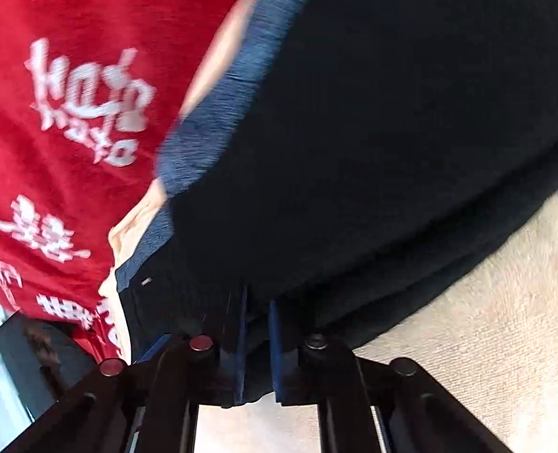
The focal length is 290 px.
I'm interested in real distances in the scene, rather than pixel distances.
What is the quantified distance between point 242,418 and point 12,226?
0.496 m

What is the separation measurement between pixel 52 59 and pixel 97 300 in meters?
0.731

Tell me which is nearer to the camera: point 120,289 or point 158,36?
point 158,36

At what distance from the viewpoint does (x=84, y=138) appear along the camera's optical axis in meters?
0.254

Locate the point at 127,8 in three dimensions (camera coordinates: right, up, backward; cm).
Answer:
(-10.5, 15.5, -14.2)

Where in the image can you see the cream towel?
(499, 339)

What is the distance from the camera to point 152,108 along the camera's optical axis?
0.243 meters

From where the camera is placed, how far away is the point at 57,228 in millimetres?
383

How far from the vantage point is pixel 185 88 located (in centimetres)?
23.7

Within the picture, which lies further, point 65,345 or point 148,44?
point 65,345

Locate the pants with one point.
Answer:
(404,117)

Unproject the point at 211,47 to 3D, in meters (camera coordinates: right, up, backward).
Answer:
(-0.054, 0.150, -0.205)

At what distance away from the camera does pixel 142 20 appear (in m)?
0.156

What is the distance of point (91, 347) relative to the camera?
1026mm

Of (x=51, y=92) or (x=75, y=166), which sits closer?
(x=51, y=92)

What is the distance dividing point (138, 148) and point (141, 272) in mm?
172

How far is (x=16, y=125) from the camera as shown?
0.715 feet

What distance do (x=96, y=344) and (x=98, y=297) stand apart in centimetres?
53.3

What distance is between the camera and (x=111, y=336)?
2.345 ft
